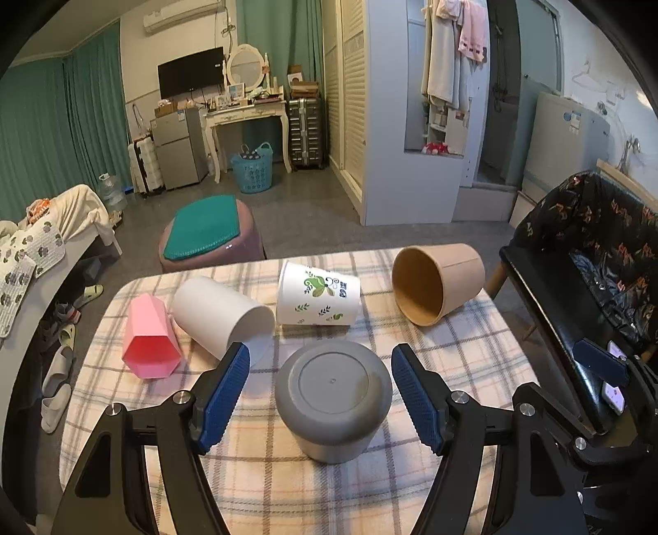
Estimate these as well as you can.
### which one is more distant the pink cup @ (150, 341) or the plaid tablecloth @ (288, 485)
pink cup

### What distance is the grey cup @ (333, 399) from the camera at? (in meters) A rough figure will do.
0.12

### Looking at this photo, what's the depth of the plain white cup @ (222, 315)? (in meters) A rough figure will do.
0.21

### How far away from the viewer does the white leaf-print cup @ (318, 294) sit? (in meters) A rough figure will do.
0.25

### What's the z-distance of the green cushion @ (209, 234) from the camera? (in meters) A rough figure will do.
0.54

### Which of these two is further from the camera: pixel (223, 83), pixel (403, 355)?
pixel (223, 83)

